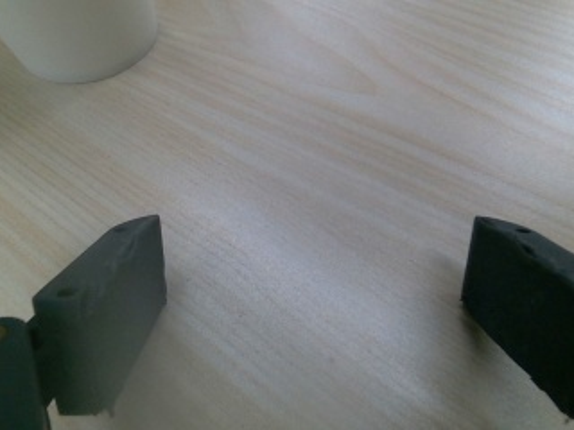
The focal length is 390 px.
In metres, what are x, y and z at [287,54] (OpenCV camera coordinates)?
(0.000, -0.064, 0.156)

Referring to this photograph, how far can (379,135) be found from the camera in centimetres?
13.7

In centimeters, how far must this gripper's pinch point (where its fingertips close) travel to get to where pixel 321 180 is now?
2.4

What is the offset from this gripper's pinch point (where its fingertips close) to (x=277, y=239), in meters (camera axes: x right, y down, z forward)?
(-0.009, 0.001, 0.003)

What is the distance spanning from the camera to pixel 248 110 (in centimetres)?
14.1

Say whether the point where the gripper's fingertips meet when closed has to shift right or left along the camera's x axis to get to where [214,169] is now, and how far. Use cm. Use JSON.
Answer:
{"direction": "left", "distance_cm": 3.0}

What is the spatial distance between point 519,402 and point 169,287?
0.306 feet

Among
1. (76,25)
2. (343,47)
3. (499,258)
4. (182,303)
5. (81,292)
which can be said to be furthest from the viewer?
(343,47)

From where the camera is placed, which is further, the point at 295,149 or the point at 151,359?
the point at 295,149

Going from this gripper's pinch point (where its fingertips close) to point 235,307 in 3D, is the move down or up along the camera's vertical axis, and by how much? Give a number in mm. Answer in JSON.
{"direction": "down", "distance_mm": 18}

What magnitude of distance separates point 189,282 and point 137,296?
32 millimetres

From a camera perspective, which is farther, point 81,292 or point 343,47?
point 343,47

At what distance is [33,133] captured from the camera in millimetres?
131

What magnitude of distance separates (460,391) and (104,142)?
0.426ft

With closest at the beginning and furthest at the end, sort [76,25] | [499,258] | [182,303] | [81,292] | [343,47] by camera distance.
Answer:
[81,292] < [499,258] < [182,303] < [76,25] < [343,47]

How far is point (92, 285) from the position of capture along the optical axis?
0.060 metres

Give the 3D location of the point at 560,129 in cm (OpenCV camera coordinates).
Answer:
(9.8, -3.1, 14.1)

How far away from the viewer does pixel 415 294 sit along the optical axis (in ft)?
0.358

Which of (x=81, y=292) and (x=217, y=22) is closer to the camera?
(x=81, y=292)

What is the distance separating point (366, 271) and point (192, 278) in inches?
1.93

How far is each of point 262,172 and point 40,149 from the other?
7.5cm

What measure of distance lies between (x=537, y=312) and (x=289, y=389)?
0.056 metres

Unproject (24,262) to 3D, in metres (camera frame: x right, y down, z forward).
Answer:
(-0.074, 0.013, 0.107)

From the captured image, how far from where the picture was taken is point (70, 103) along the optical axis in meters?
0.140

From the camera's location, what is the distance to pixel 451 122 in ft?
0.459

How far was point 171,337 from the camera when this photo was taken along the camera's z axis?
9.8 centimetres

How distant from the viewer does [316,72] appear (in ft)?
0.496
